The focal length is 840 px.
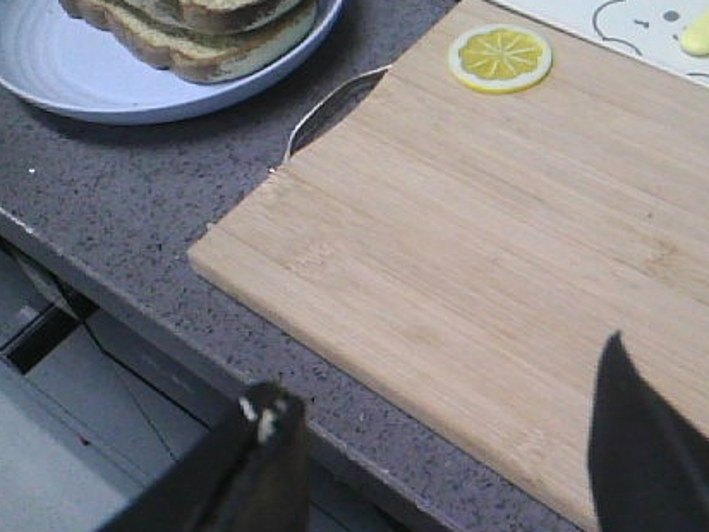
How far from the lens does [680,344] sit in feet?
1.144

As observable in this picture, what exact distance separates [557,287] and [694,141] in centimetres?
11.7

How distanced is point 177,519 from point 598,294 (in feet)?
1.021

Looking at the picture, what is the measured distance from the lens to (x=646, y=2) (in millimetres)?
503

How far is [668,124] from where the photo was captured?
422 millimetres

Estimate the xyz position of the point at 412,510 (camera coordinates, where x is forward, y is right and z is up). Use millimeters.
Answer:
(348, 24, -98)

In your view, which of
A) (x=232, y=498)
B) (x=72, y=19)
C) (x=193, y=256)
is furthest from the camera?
(x=72, y=19)

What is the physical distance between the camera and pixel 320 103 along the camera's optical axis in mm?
477

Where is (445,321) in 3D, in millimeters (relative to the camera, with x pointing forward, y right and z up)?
(370, 40, -24)

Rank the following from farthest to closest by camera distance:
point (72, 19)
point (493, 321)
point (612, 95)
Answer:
point (72, 19) → point (612, 95) → point (493, 321)

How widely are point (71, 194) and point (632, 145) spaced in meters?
0.295

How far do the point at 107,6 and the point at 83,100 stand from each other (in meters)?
0.065

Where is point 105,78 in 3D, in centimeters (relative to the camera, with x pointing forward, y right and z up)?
(51.1, -14.7, 11.2)

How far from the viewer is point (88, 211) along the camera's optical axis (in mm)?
454

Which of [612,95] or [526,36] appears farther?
[526,36]

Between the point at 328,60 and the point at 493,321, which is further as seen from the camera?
the point at 328,60

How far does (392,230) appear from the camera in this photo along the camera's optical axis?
0.403 meters

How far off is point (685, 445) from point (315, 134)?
39.0cm

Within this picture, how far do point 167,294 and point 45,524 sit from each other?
974mm

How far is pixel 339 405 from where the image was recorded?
368 mm

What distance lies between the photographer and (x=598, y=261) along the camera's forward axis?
37.8 cm

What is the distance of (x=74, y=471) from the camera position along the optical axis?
4.263ft
